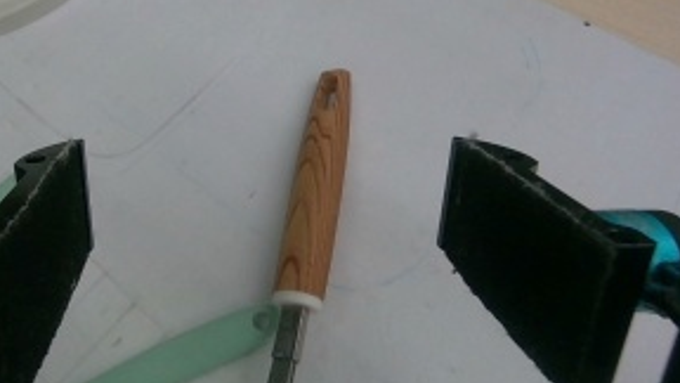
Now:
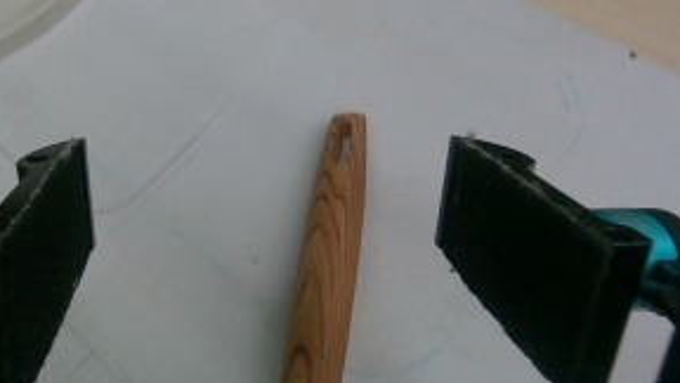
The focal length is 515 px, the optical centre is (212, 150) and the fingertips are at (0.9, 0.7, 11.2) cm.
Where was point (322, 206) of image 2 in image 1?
[311, 145]
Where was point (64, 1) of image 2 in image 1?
out of view
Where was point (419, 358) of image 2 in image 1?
[395, 275]
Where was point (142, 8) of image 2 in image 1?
out of view
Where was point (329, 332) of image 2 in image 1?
[316, 243]
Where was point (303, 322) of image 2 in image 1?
[293, 237]
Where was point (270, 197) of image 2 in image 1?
[265, 142]
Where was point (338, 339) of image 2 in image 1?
[324, 249]
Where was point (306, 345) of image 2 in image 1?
[295, 255]
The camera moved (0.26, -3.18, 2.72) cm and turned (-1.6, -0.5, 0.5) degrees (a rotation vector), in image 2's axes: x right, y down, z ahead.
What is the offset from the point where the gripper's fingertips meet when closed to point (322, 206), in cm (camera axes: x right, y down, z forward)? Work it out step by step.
In image 1: (311, 145)
Lens distortion: small
Without the rotation = (311, 145) rotated by (1.6, 0.5, -0.5) degrees = (316, 130)
Shift in y = 130 - 206 = -76 px
Pixels from centre = 130 - 150 = -20 px
Depth = (focal length * move down - pixels from centre * move ahead) / shift = (515 * (-3.18) - (-20) * 2.72) / (-76) = (-1637.7 - (-54.4)) / (-76) = -1583.3 / (-76) = 20.8 cm
Right of the camera = (x - centre x) * depth / focal length = (322 - 212) * 20.8 / 515 = 4.4 cm
Down from the camera = (y - centre y) * depth / focal length = (206 - 150) * 20.8 / 515 = 2.3 cm
From the fingertips = (right, down, depth) - fingertips = (4.4, 2.3, 20.8) - (0.9, 0.7, 11.2) = (3.5, 1.6, 9.6) cm
Between the fingers? no
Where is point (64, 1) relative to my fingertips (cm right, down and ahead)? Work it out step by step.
In image 1: out of view, so can't triangulate
Depth ~ 28.4 cm
Right of the camera = (x - centre x) * depth / focal length = (64 - 212) * 28.4 / 515 = -8.2 cm
Down from the camera = (y - centre y) * depth / focal length = (1 - 150) * 28.4 / 515 = -8.2 cm
From the fingertips = (right, down, depth) - fingertips = (-8.2, -8.2, 28.4) - (0.9, 0.7, 11.2) = (-9.1, -8.9, 17.2) cm
Between the fingers? no
